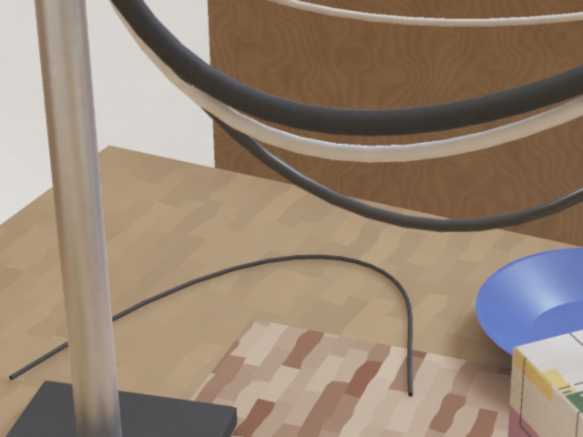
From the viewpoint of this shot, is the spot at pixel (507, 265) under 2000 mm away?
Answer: yes
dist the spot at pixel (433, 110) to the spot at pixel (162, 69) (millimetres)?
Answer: approx. 127 mm
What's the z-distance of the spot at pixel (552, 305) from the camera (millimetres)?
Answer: approx. 1005 mm
